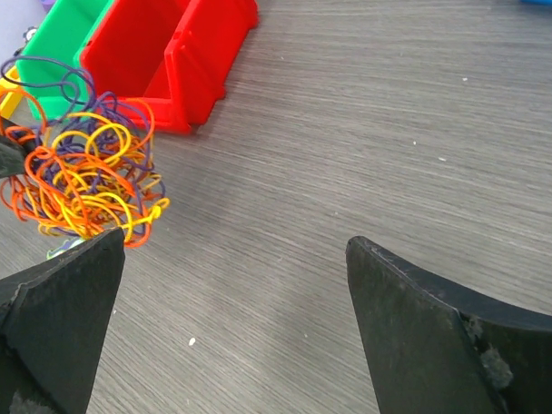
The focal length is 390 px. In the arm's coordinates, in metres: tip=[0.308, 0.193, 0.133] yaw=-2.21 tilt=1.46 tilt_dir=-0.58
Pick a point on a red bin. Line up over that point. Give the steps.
Red bin: pixel (172, 64)
Where the gripper would land: (322, 318)
Gap right in the picture ≈ -0.076 m
Gap up in the picture ≈ 0.186 m
Picture right, in the arm's axes = (cos(yaw), sin(yaw)) = (cos(-2.21), sin(-2.21)) = (-0.597, -0.803)
Picture up, in the arm's axes = (-sin(yaw), cos(yaw)) = (0.803, -0.597)
Move = gap right * picture right + gap up * picture up = -0.076 * (-0.597, -0.803) + 0.186 * (0.803, -0.597) = (0.195, -0.050) m
Target = tip + move = (0.308, 0.193) + (0.195, -0.050) = (0.503, 0.143) m
Length of the move = sqrt(0.195^2 + (-0.050)^2) = 0.201 m
Lined up before the move (within 0.02 m)? 0.201 >= 0.02, so no
